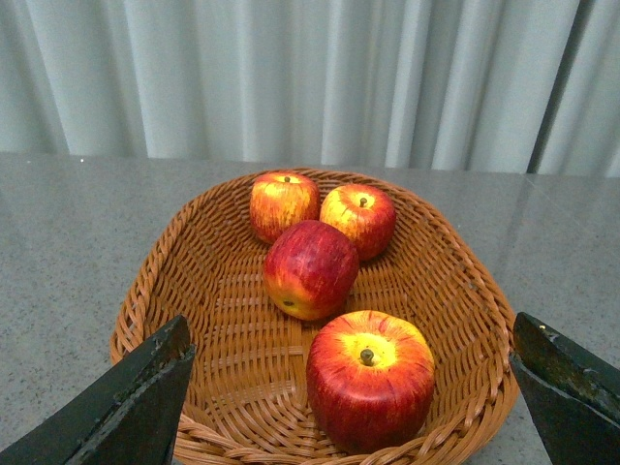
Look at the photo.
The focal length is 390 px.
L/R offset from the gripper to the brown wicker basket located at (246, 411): 4.7 cm to the left
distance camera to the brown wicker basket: 23.1 cm
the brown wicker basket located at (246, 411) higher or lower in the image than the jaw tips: lower
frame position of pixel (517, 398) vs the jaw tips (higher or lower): lower
